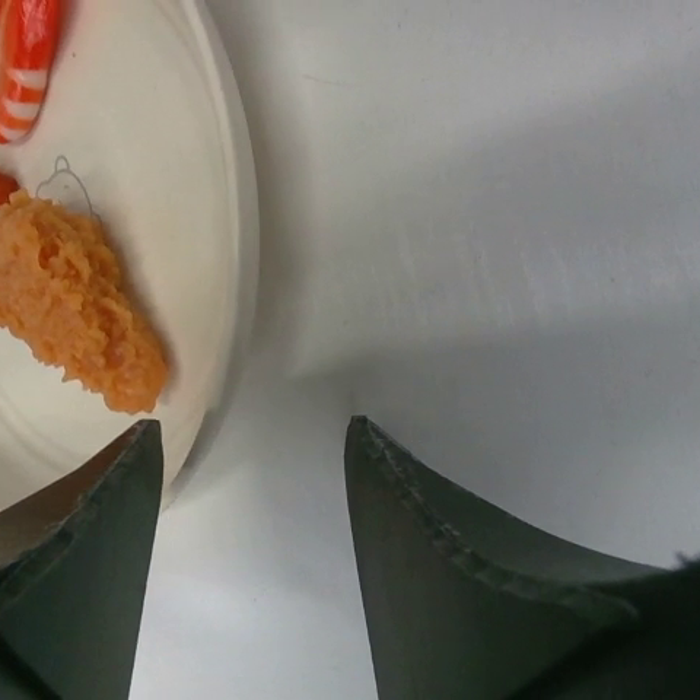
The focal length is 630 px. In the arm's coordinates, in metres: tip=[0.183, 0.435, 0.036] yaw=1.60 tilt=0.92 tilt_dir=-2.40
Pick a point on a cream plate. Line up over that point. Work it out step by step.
Cream plate: pixel (143, 115)
Spot straight below the gripper: (300, 413)
Offset right in the picture ~ -0.056 m
Offset up in the picture ~ 0.077 m
Picture right, in the arm's axes = (cos(yaw), sin(yaw)) = (cos(1.60), sin(1.60)) = (-0.029, 1.000)
Picture up, in the arm's axes = (-sin(yaw), cos(yaw)) = (-1.000, -0.029)
Move = offset right * picture right + offset up * picture up = -0.056 * (-0.029, 1.000) + 0.077 * (-1.000, -0.029) = (-0.075, -0.058) m
Goal = tip + move = (0.183, 0.435) + (-0.075, -0.058) = (0.108, 0.377) m
Distance to move = sqrt((-0.075)**2 + (-0.058)**2) = 0.095 m
Lined up already (within 0.02 m)? 0.095 >= 0.02, so no
